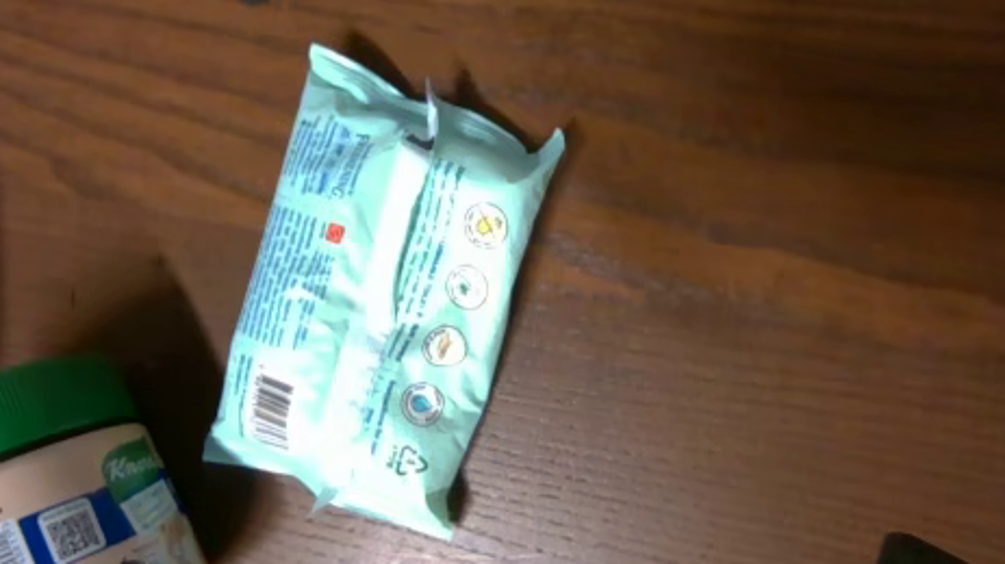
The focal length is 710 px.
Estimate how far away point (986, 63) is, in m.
0.183
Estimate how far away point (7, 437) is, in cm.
19.0
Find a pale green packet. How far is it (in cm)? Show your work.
Position in the image: (411, 183)
Edge pixels: (318, 506), (437, 100)
Size in pixels = √((437 - 318)² + (506 - 100)²) = 423 px
Actual size ≈ 12.7 cm
Depth = focal length × actual size / size in pixels = 710 × 12.7 / 423 = 21.3 cm
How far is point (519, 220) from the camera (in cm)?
19.5
